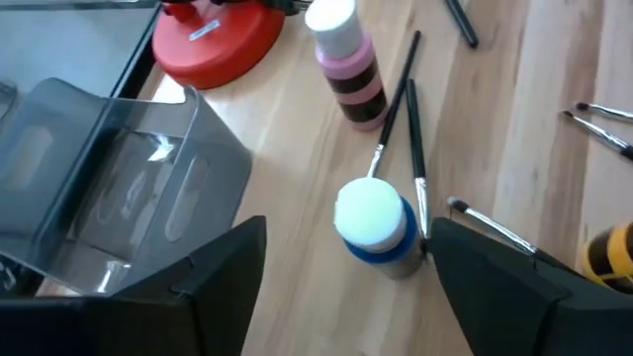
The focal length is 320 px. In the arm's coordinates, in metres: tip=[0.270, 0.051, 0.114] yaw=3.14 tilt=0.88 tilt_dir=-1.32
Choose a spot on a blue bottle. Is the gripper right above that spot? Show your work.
Blue bottle: at (376, 224)
Going straight down, the gripper lands at: (357, 249)
Gap right in the picture ≈ 0.008 m
Gap up in the picture ≈ 0.007 m
Picture right, in the arm's axes = (cos(yaw), sin(yaw)) = (cos(3.14), sin(3.14)) = (-1.000, 0.002)
Picture up, in the arm's axes = (-sin(yaw), cos(yaw)) = (-0.002, -1.000)
Move = gap right × picture right + gap up × picture up = 0.008 × (-1.000, 0.002) + 0.007 × (-0.002, -1.000) = (-0.008, -0.007) m
Goal = tip + move = (0.270, 0.051) + (-0.008, -0.007) = (0.262, 0.044) m
Length of the move = √((-0.008)² + (-0.007)²) = 0.011 m
Lined up (within 0.02 m)? 0.011 < 0.02, so yes
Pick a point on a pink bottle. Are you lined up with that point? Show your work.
Pink bottle: at (348, 63)
Going straight down, the gripper lands at: (357, 249)
Gap right in the picture ≈ -0.001 m
Gap up in the picture ≈ 0.112 m
Picture right, in the arm's axes = (cos(yaw), sin(yaw)) = (cos(3.14), sin(3.14)) = (-1.000, 0.002)
Picture up, in the arm's axes = (-sin(yaw), cos(yaw)) = (-0.002, -1.000)
Move = gap right × picture right + gap up × picture up = -0.001 × (-1.000, 0.002) + 0.112 × (-0.002, -1.000) = (0.001, -0.112) m
Goal = tip + move = (0.270, 0.051) + (0.001, -0.112) = (0.271, -0.061) m
Length of the move = √(0.001² + (-0.112)²) = 0.112 m
Lined up (within 0.02 m)? 0.112 ≥ 0.02, so no
